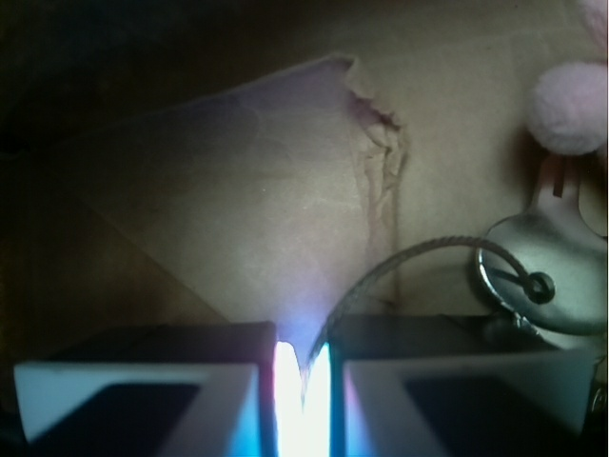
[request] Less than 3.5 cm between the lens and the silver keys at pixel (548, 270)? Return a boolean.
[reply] false
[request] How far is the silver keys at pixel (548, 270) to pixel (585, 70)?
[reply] 3.7 cm
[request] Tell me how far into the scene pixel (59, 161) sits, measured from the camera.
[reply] 8.1 cm
